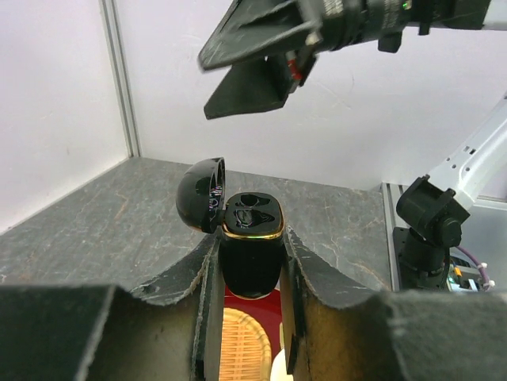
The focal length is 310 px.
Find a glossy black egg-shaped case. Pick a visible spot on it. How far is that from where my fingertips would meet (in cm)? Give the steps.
Where the fingertips would meet: pixel (254, 230), depth ≈ 14.9 cm
Glossy black egg-shaped case: pixel (201, 188), depth ≈ 12.3 cm
Ahead = object depth - fingertip depth = 12.3 - 14.9 = -2.6 cm
Right of the fingertips ≈ -2.1 cm
Down from the fingertips ≈ -2.0 cm
Total distance = sqrt(ahead^2 + right^2 + down^2) = sqrt((-2.6)^2 + (-2.1)^2 + (-2.0)^2) = 3.9 cm
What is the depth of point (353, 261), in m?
0.538
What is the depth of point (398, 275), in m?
0.501
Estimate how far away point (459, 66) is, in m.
0.632
